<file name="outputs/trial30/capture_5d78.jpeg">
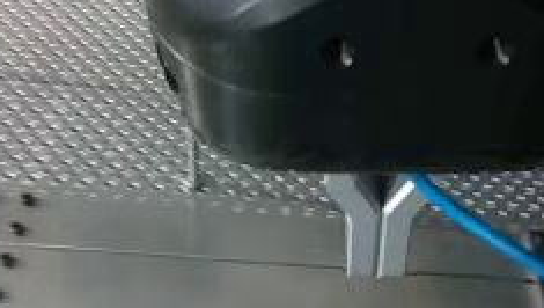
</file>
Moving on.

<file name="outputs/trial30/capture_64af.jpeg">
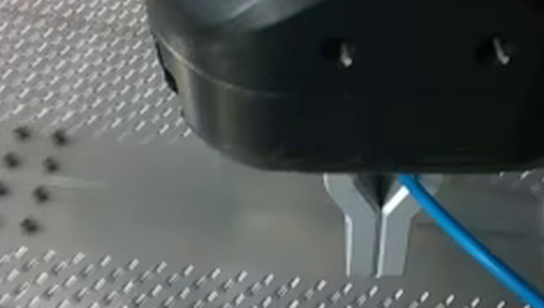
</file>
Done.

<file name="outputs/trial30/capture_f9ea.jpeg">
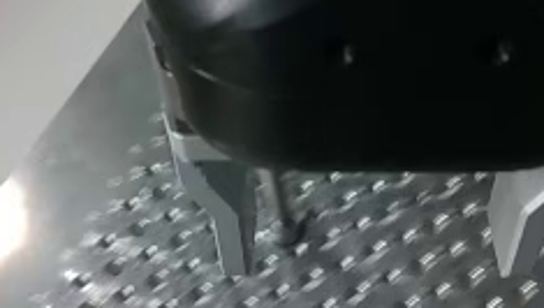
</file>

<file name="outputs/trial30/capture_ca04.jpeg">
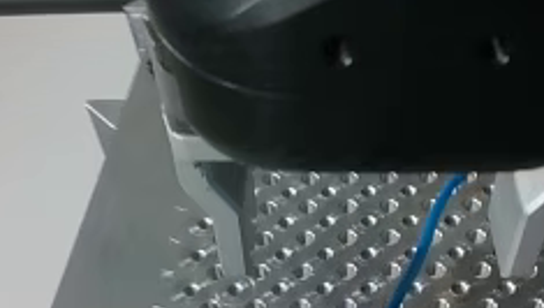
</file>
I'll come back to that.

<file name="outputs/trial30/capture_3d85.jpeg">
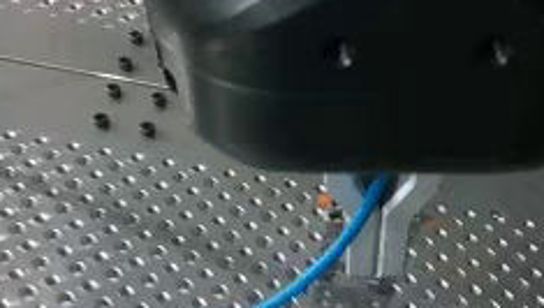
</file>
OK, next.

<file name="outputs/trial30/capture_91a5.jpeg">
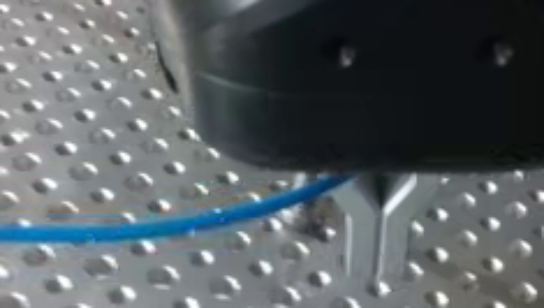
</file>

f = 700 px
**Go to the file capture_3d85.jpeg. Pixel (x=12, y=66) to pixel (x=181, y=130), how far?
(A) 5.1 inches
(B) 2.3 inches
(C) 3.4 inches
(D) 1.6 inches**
A

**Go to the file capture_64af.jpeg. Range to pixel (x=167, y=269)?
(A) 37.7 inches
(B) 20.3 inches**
B

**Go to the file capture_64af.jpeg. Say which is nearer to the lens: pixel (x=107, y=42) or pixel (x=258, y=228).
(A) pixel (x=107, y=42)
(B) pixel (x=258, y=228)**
B

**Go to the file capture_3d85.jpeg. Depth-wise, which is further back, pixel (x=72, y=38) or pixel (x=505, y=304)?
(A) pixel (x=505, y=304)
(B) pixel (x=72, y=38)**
B

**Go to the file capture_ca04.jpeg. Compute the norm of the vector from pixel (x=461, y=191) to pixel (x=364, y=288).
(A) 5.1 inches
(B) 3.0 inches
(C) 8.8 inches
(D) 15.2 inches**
B

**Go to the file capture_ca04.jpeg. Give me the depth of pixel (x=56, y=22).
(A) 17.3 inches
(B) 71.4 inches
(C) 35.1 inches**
B

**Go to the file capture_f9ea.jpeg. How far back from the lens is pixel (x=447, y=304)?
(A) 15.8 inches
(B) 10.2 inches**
B

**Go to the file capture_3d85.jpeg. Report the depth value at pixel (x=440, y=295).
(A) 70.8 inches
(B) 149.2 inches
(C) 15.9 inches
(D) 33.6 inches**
C

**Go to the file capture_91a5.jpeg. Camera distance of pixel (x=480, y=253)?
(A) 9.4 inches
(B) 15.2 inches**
A

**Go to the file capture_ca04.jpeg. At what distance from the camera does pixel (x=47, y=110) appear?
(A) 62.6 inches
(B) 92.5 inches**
A

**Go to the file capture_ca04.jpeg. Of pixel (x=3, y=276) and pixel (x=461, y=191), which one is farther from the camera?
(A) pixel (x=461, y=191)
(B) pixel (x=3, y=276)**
B

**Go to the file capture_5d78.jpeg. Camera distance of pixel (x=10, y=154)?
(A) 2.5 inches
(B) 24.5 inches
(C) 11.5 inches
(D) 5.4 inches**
B

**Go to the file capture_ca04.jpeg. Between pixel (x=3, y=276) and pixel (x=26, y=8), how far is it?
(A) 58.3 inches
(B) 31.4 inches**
B

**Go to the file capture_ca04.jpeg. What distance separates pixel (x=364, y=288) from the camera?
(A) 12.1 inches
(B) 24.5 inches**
A

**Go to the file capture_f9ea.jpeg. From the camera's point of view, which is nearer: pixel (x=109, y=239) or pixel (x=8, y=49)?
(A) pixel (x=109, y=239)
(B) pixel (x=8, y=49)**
A

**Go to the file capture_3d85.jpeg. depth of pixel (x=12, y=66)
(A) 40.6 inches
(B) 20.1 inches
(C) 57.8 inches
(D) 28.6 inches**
B

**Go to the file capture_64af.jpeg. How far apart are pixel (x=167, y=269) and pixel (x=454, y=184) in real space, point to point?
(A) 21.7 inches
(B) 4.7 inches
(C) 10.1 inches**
C

